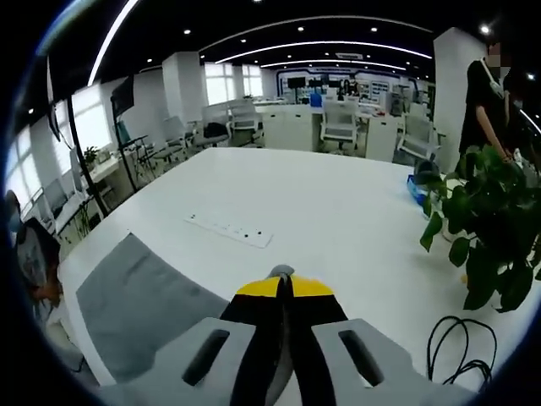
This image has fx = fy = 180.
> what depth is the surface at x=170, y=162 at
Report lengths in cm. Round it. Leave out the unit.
276
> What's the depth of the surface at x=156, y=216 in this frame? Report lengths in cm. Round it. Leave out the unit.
53
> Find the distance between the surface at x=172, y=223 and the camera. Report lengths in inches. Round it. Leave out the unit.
19
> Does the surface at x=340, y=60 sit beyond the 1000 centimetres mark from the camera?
No
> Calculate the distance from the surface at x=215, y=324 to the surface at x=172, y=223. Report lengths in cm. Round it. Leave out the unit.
54
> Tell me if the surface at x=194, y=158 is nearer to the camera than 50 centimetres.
No
